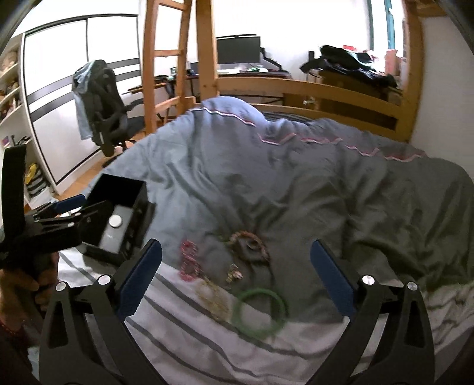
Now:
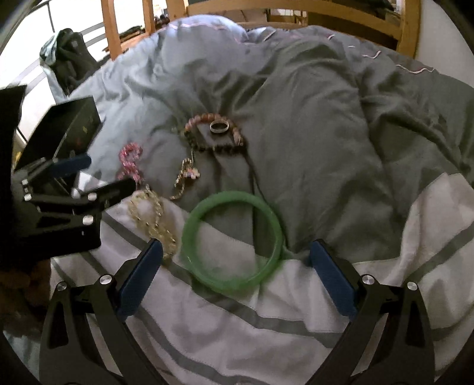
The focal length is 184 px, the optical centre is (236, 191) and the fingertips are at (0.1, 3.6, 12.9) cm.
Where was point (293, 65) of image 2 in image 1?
[305, 202]
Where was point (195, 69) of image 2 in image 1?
[233, 184]
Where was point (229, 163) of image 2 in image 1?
[259, 270]
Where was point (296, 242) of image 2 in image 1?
[293, 314]
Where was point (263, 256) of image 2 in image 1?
[274, 320]
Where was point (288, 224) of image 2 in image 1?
[289, 306]
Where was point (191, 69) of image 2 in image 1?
[230, 183]
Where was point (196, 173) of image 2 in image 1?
[241, 276]
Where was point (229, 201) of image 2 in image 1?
[258, 293]
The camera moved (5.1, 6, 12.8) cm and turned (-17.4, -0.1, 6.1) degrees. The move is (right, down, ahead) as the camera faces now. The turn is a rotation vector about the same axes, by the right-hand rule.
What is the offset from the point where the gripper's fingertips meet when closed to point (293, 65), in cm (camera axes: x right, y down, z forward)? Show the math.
Same point in image 1: (305, 202)
Lens distortion: too large to triangulate
Depth ≈ 15.5 cm
Right of the camera ≈ 6.0 cm
Down from the camera ≈ -13.4 cm
Offset = (right, down, depth) - fingertips = (6.0, -13.4, 15.5) - (0.1, 3.6, 12.9) = (5.9, -17.0, 2.6) cm
Would the fingertips close on that exact spot? no
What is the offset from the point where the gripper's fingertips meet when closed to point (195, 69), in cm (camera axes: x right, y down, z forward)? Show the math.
Same point in image 1: (233, 184)
Lens distortion: too large to triangulate
Depth ≈ 22.9 cm
Right of the camera ≈ -6.3 cm
Down from the camera ≈ -18.6 cm
Offset = (right, down, depth) - fingertips = (-6.3, -18.6, 22.9) - (0.1, 3.6, 12.9) = (-6.4, -22.2, 10.0) cm
Would the fingertips close on that exact spot? no
